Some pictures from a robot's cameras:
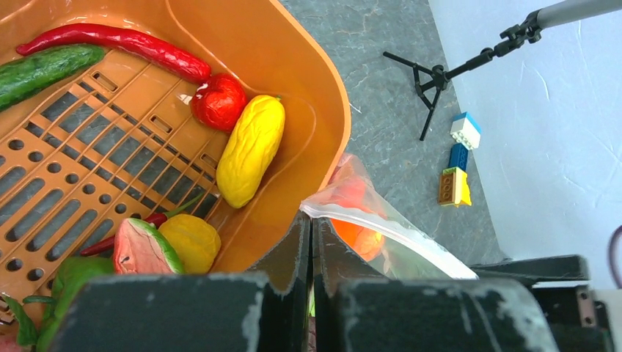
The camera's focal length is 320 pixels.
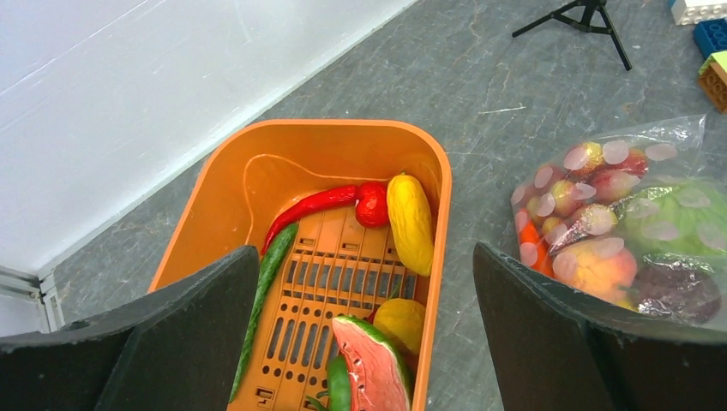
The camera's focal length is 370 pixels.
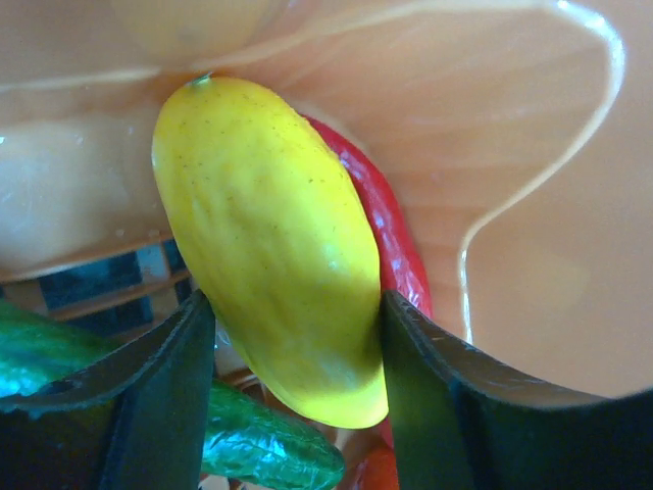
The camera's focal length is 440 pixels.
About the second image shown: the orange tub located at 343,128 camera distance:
40.5 centimetres
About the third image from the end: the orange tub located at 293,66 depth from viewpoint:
30.3 centimetres
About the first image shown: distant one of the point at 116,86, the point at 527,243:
the point at 527,243
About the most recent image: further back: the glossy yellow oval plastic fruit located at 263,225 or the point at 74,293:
the point at 74,293
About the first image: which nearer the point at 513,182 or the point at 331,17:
the point at 331,17
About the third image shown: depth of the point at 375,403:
13.1 centimetres
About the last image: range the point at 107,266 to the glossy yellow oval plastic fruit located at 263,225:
6.7 centimetres
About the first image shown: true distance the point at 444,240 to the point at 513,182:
25.8 centimetres
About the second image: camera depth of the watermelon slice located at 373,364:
33.6 centimetres
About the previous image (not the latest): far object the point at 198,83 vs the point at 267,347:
the point at 198,83
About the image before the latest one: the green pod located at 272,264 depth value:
48.0 centimetres
